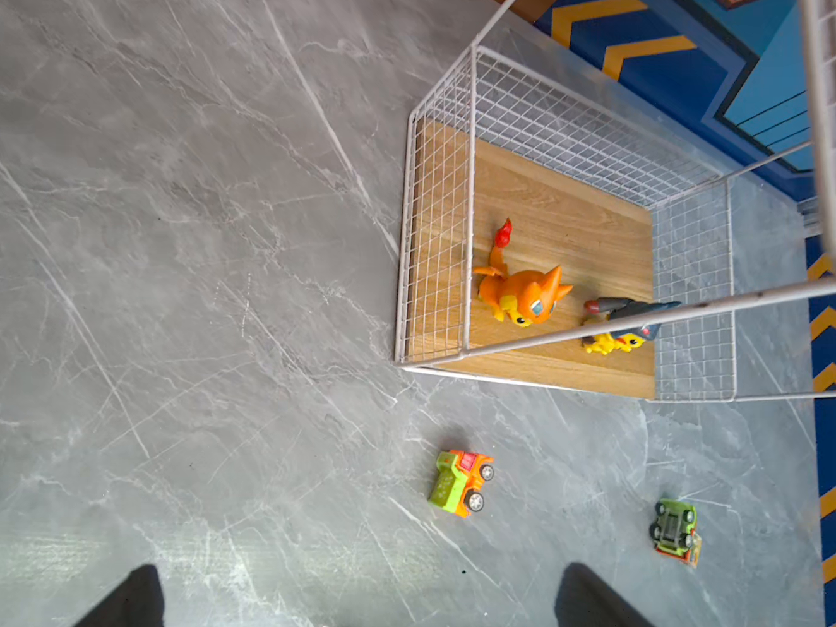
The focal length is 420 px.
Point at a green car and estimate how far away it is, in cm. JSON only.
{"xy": [675, 537], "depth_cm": 41.0}
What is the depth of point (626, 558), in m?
0.410
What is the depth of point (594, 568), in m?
0.392
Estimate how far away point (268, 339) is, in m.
0.287
